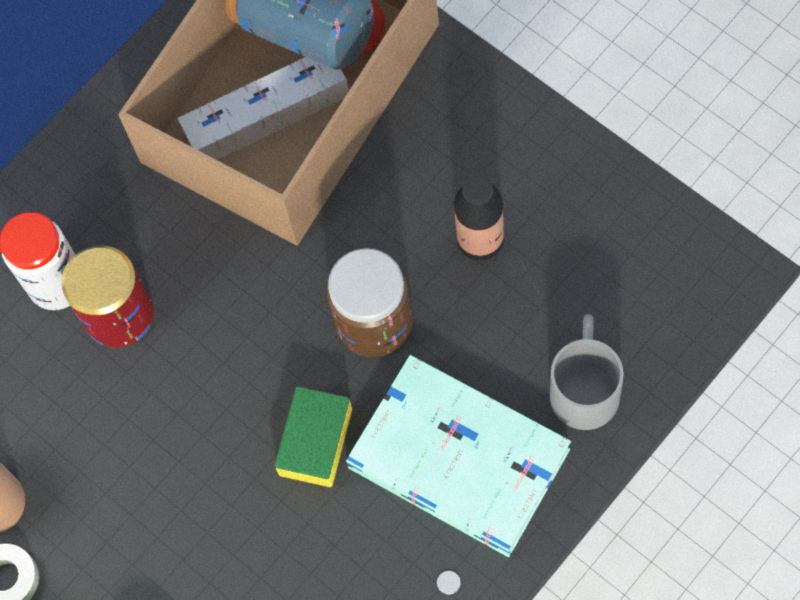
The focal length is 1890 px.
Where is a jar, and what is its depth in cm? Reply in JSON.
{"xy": [369, 302], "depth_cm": 184.7}
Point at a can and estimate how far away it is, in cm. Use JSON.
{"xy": [107, 296], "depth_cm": 187.4}
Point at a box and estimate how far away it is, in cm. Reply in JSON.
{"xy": [263, 107], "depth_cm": 200.6}
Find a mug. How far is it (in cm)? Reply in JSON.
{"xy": [586, 381], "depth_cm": 192.4}
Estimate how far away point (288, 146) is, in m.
2.04
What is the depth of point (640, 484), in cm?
260.4
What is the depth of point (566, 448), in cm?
187.4
